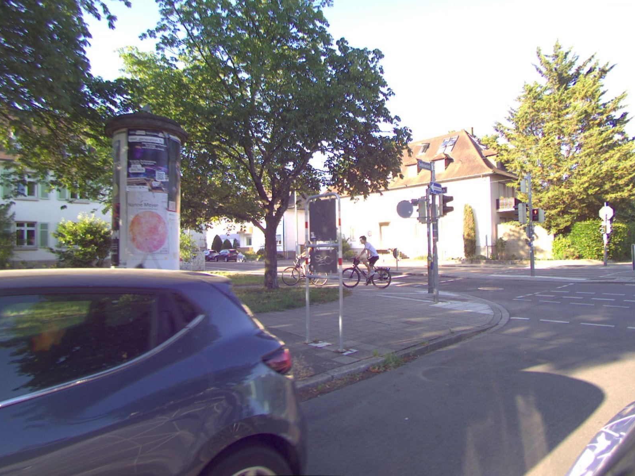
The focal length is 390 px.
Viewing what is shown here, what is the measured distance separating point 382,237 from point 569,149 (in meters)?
18.7

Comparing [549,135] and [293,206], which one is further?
[293,206]

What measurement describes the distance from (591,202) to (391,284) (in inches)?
889

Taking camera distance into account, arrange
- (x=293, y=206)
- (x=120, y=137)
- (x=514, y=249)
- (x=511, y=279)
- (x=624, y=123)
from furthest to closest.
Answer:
(x=293, y=206)
(x=514, y=249)
(x=624, y=123)
(x=511, y=279)
(x=120, y=137)

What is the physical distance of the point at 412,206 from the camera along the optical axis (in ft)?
42.9

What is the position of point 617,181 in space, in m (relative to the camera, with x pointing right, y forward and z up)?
(21.28, 29.16, 3.89)

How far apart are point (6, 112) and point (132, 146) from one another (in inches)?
85.0

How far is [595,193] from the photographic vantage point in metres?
30.2

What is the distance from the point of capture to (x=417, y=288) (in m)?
14.3

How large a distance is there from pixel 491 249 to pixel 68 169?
32.5m

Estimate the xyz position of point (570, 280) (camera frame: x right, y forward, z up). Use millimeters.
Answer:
(9750, 15812, -1590)

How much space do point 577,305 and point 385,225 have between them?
3375cm

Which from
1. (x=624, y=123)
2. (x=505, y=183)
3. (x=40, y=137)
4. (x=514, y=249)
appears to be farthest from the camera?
(x=505, y=183)

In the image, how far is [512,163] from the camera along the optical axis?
3450 centimetres

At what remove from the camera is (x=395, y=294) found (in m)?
11.9

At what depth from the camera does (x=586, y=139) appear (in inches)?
1184

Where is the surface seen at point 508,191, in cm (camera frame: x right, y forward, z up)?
(1756, 3728, 414)

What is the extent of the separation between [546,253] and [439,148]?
1559 centimetres

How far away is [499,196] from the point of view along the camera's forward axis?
117 ft

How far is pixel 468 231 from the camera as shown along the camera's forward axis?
116 feet

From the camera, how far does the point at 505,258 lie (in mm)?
32091

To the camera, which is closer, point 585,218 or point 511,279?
point 511,279

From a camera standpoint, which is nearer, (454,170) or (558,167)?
(558,167)
